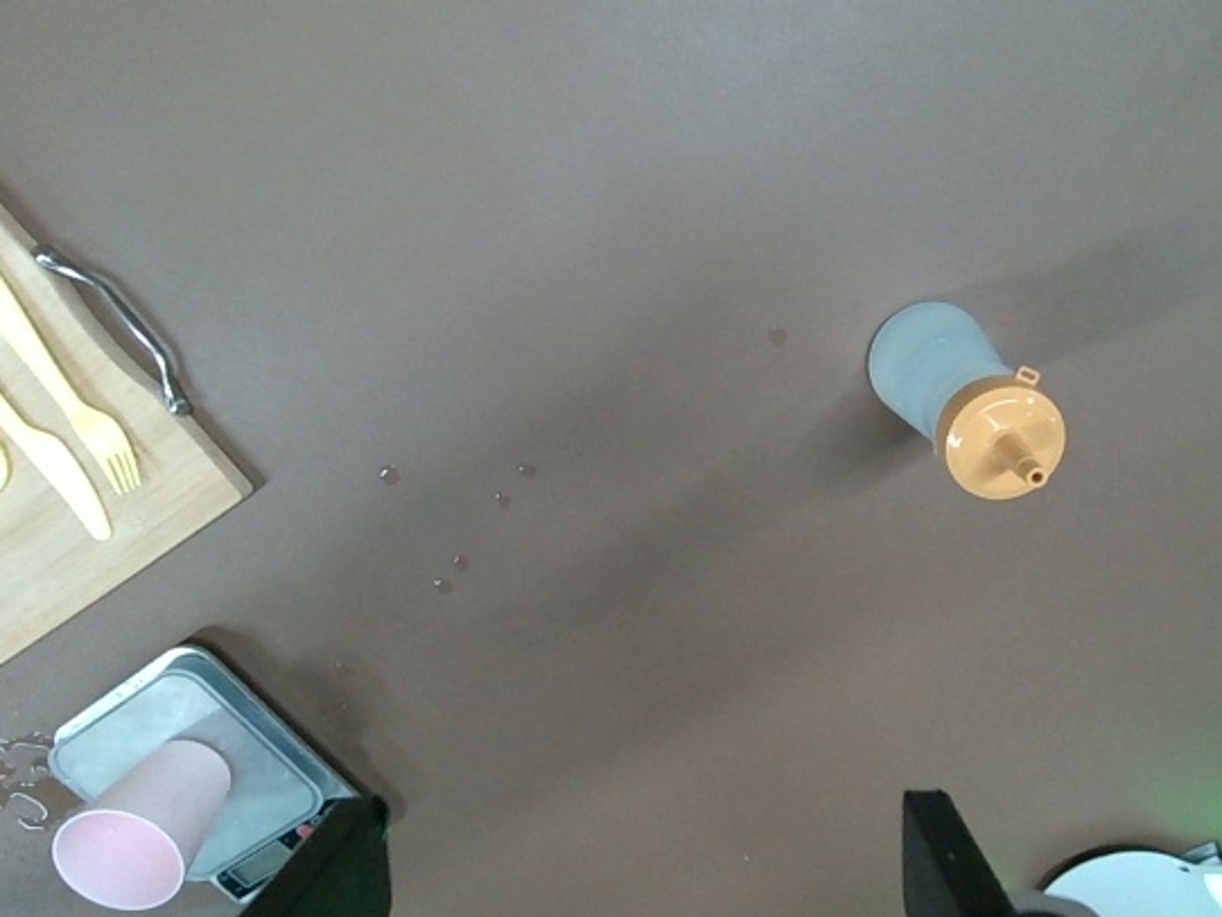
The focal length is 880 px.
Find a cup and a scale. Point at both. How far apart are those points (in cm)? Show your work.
Cup: pixel (125, 850), depth ≈ 51.4 cm
Scale: pixel (186, 696), depth ≈ 57.8 cm
Offset in the image plane ≈ 7.6 cm
Depth offset = 57.8 - 51.4 = 6.4 cm
Distance = √(offset in the image plane² + depth offset²) = √(7.6² + 6.4²) = 9.9 cm
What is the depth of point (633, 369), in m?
0.532
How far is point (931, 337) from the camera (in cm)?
47.2
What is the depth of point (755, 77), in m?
0.470
